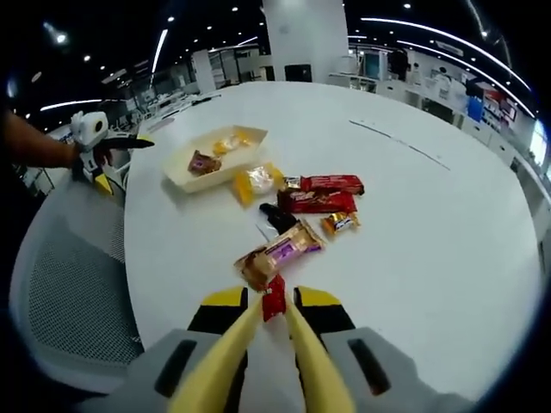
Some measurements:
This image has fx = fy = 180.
The spot at column 318, row 250 is at a depth of 180 millimetres.
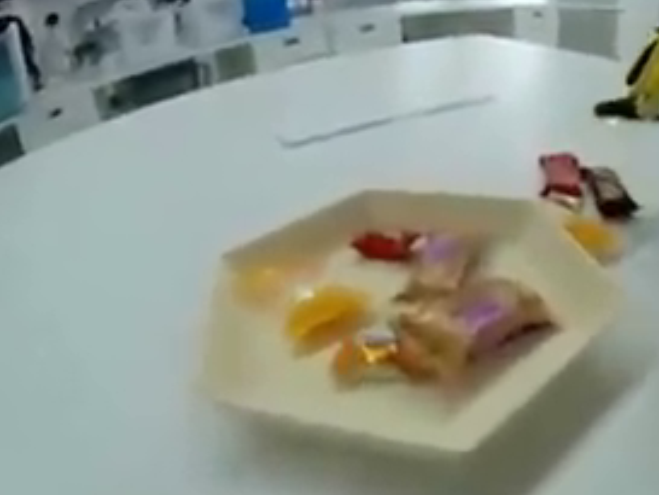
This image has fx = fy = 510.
The spot at column 187, row 426 is at a depth of 234 millimetres.
